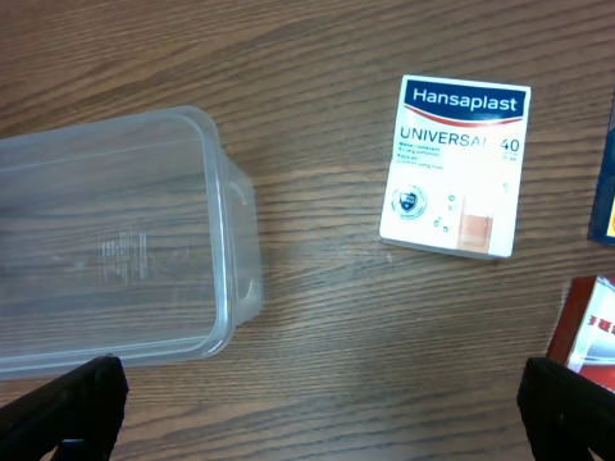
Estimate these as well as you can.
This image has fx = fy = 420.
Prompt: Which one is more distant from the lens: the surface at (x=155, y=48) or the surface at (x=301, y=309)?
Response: surface at (x=155, y=48)

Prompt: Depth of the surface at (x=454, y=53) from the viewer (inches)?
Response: 11.8

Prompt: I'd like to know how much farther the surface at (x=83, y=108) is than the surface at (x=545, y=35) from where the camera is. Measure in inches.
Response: 2.5

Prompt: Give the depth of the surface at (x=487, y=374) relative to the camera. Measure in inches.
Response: 10.7

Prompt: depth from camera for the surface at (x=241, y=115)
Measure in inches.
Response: 12.7

